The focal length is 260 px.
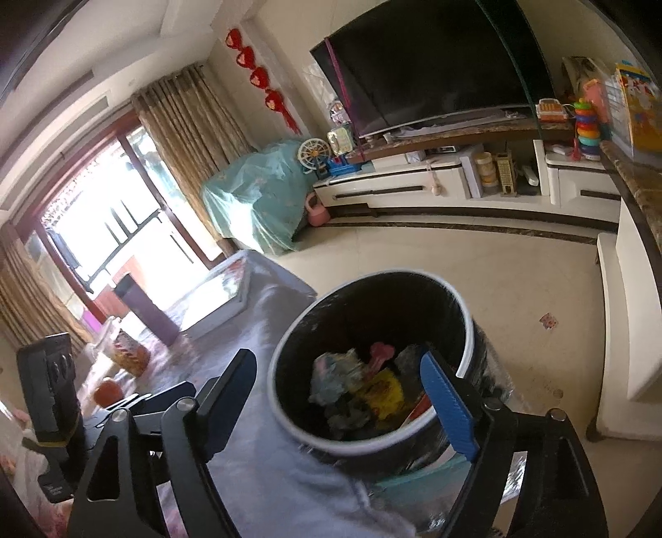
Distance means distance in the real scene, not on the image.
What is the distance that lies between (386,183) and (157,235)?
10.281 feet

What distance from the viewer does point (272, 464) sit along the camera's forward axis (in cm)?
18.4

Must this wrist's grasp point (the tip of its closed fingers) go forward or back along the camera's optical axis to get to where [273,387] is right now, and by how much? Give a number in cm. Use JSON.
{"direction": "forward", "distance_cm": 9.3}

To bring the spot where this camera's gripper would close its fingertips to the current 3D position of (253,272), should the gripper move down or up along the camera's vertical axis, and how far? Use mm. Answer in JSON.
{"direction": "up", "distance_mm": 63}

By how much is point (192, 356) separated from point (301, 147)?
1637 millimetres

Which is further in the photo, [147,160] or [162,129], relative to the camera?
[147,160]

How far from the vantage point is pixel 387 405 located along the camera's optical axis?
0.227 meters

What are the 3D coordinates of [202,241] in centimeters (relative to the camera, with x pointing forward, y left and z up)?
(233.2, 136.7, 44.4)

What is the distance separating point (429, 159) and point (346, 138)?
60.1 cm

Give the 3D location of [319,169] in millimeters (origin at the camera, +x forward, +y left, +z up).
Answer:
(1698, 117, 822)

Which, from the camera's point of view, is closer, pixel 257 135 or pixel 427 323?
pixel 427 323

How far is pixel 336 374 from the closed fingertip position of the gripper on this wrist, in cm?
12.6

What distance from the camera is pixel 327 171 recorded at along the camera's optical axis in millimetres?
1709

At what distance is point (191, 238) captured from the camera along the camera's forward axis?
2222 millimetres

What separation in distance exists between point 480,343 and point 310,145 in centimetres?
179.3

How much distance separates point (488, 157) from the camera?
2.821 ft

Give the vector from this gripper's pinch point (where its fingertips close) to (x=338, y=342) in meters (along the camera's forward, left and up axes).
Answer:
(0.179, -0.002, -0.033)

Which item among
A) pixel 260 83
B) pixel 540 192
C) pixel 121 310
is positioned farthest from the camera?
pixel 121 310

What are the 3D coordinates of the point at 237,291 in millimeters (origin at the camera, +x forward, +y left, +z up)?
(436, 177, -13)

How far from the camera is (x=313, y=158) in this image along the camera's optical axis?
1.649 m

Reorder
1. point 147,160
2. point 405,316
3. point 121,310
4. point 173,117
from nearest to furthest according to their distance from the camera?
point 405,316
point 173,117
point 147,160
point 121,310

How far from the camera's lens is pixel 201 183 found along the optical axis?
2.033 m

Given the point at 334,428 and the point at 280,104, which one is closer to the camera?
the point at 334,428

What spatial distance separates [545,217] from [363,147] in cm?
105.3

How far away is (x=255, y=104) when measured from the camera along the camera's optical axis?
1834 millimetres

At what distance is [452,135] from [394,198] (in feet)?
1.728

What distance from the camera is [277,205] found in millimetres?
1671
